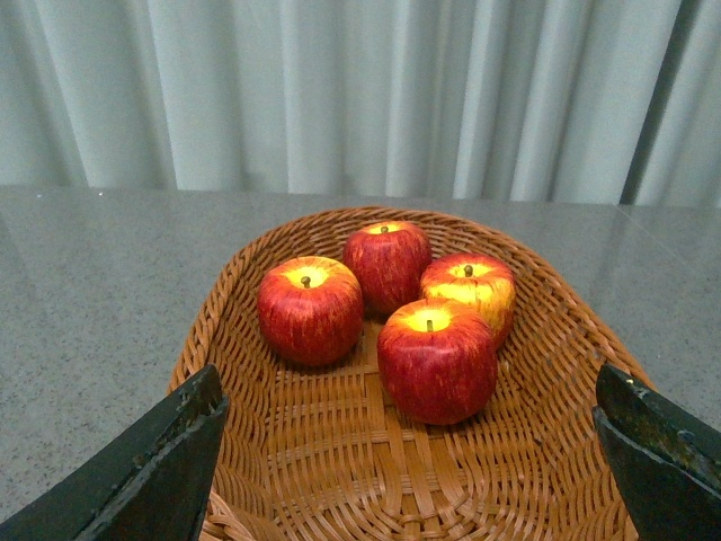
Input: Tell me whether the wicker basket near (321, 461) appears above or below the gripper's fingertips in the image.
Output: below
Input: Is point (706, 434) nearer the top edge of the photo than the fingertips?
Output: no
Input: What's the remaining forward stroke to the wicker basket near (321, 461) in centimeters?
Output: 9
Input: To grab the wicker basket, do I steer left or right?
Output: left
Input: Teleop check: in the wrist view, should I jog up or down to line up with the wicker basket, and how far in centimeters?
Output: down by 14
